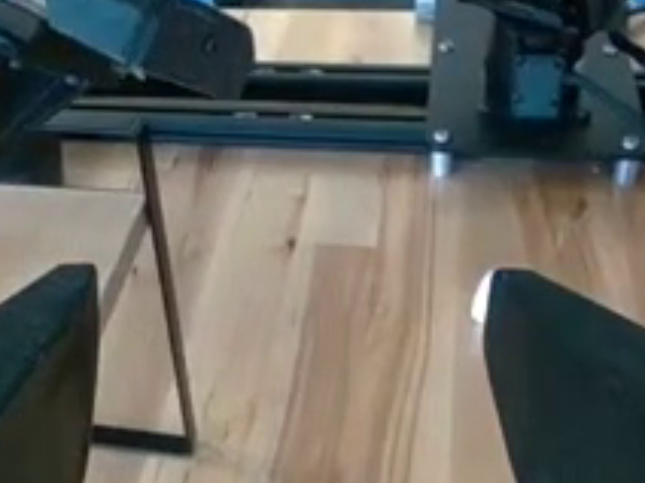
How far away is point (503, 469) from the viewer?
44.0 cm

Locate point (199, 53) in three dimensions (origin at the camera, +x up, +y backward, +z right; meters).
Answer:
(0.054, -0.274, -0.035)

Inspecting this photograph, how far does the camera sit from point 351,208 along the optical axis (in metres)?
0.579

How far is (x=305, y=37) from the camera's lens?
724 mm

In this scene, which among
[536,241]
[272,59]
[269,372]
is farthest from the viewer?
[272,59]

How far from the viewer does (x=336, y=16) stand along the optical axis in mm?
746

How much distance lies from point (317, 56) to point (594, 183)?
22.2 centimetres

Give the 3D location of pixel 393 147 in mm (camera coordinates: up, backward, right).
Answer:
(59, -612, 42)

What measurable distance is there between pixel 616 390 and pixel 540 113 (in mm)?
523

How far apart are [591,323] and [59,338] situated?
0.048 m

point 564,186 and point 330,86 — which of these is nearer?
point 564,186

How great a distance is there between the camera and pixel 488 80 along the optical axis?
603 millimetres

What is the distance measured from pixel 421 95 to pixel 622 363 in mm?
566

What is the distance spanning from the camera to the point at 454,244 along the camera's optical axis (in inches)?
21.66

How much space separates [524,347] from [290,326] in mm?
411

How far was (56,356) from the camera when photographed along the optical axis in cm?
8.4

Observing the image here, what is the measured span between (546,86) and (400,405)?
218mm

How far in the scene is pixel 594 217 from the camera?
1.849ft

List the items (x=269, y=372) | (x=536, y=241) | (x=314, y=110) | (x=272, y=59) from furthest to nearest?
1. (x=272, y=59)
2. (x=314, y=110)
3. (x=536, y=241)
4. (x=269, y=372)

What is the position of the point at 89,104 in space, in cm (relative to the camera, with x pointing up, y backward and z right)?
(9.0, -63.4, -15.4)

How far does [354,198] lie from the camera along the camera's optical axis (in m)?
0.583

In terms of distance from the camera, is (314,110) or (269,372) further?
(314,110)
